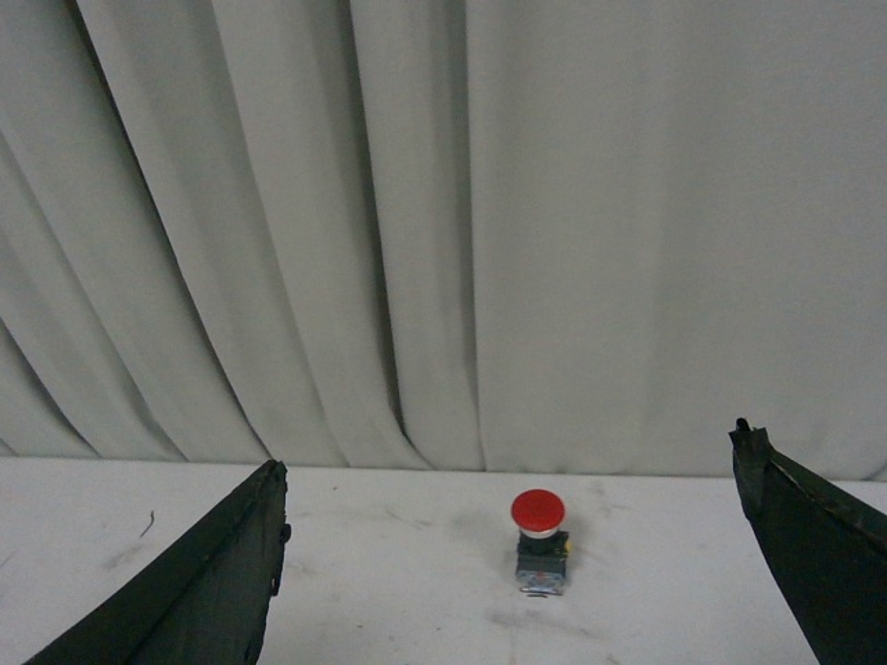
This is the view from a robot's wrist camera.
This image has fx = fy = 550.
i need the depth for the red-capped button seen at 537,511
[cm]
38.9
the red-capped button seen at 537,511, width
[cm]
3.7
